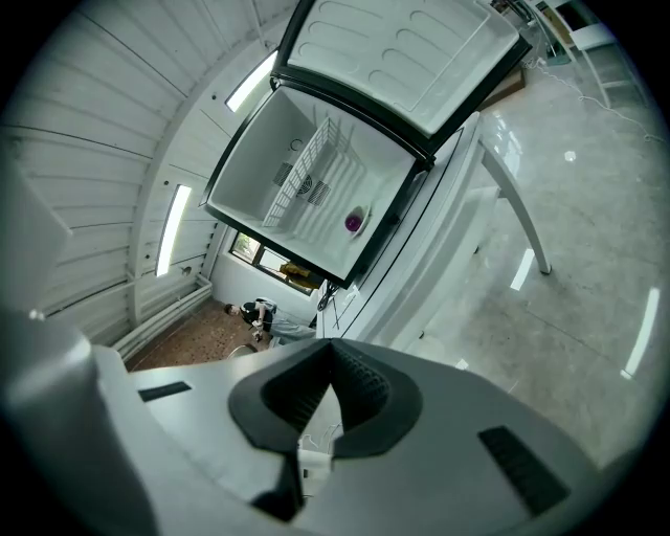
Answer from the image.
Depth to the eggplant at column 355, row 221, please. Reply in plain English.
The picture puts the eggplant at column 355, row 221 at a depth of 46.9cm.
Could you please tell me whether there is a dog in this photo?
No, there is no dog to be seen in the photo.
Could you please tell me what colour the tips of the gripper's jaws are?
The tips of the gripper's jaws are black.
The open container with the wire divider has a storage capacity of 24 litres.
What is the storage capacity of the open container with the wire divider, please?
Its storage capacity is 24 litres.
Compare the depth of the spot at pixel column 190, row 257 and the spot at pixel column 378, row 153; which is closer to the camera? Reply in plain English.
From the camera's viewpoint, the closer of the spot at pixel column 190, row 257 and the spot at pixel column 378, row 153 is the spot at pixel column 378, row 153.
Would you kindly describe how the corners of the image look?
The corners are dark, as the wide, curved view fades to black there.
